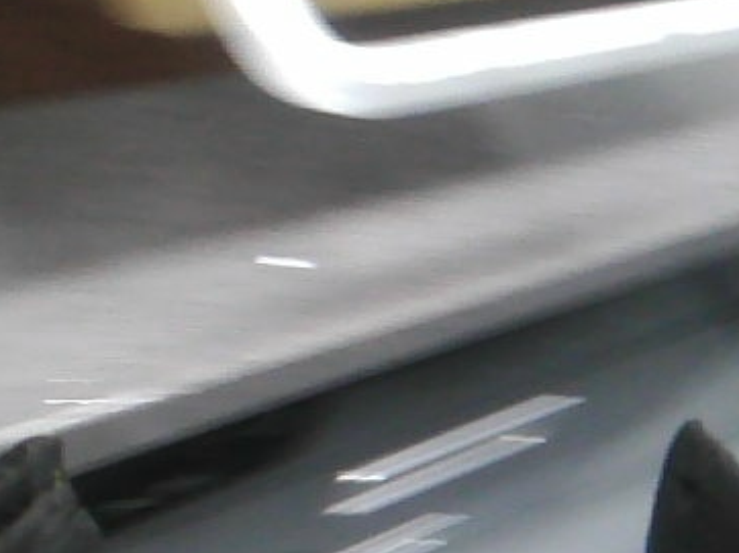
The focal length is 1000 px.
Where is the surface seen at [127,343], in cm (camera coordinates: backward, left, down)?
(-30.0, 7.2, 2.0)

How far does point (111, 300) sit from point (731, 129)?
0.269 m

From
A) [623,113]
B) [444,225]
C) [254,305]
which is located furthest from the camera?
[623,113]

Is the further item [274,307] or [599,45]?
[274,307]

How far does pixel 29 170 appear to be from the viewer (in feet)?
1.052

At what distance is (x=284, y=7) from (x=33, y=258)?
0.519 ft

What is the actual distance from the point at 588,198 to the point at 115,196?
17.5 centimetres

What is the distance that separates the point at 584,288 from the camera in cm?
38.0

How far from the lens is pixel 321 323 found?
12.70 inches

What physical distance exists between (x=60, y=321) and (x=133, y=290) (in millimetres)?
24

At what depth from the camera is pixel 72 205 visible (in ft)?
1.046

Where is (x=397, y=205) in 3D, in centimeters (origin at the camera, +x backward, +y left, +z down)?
(-35.5, -1.0, -2.5)

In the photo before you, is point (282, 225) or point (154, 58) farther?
point (282, 225)

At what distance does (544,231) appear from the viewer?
1.206ft

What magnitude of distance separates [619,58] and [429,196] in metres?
0.157

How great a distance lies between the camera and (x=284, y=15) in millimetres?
180

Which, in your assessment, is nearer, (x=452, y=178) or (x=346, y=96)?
(x=346, y=96)

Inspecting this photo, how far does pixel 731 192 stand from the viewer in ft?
1.327

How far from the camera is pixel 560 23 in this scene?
20.0 cm

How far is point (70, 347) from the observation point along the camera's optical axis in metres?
0.295

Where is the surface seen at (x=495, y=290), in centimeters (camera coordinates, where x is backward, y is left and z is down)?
(-34.8, -4.4, 0.5)

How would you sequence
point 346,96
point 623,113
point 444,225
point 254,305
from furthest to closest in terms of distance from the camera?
1. point 623,113
2. point 444,225
3. point 254,305
4. point 346,96
